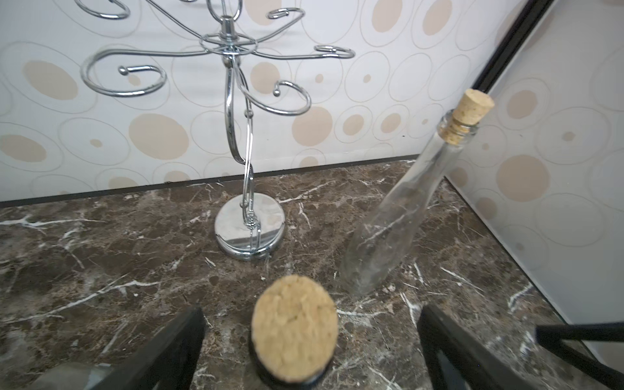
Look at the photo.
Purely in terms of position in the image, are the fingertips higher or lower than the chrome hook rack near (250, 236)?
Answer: Lower.
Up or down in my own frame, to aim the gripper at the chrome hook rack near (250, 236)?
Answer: Down.
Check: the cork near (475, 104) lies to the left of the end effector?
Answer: No.
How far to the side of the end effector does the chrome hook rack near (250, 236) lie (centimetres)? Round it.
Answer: 11cm left.
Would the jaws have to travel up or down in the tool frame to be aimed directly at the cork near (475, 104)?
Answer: Up.
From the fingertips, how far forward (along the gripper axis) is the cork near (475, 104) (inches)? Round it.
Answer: 4in.
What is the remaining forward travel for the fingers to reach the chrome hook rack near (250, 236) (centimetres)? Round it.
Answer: 28cm.
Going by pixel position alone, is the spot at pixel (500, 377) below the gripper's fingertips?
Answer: Yes.
